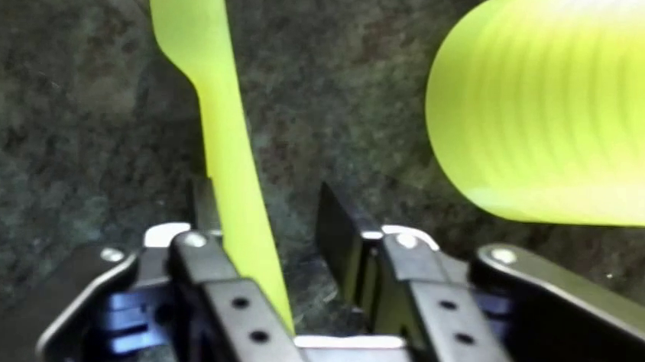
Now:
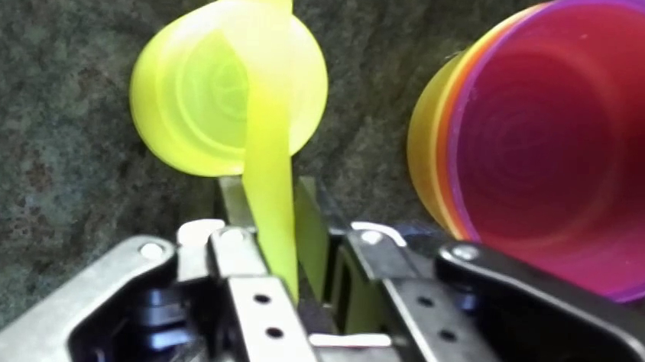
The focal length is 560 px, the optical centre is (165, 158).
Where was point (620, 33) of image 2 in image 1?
out of view
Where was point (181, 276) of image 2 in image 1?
moved
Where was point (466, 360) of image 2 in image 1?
on the gripper
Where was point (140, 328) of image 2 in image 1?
on the gripper
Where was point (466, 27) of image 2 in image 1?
out of view
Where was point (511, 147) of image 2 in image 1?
out of view
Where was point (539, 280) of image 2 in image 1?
on the gripper
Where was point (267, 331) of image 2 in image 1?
on the gripper
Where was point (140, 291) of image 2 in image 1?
on the gripper
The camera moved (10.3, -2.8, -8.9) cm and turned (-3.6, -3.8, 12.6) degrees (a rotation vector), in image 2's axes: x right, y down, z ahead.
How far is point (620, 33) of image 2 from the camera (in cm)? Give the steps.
Match in image 1: out of view, so can't triangulate
Depth by eye: about 22.7 cm
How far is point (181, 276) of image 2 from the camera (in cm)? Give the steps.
Match in image 1: it moved, so can't triangulate
Depth by eye: about 12.1 cm
